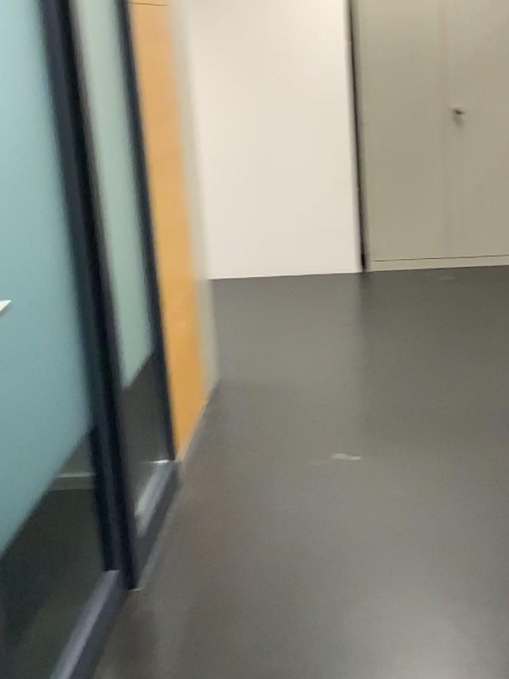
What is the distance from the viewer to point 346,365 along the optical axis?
454 cm

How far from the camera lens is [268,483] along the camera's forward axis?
353 centimetres

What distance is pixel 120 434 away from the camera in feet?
9.29

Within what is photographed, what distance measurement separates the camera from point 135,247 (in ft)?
9.67

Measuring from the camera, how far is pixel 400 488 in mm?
3415

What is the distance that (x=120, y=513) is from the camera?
2841 millimetres

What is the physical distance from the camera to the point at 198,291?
3932 millimetres

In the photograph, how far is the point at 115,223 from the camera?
286cm

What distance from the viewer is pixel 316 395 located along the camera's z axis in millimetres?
4244
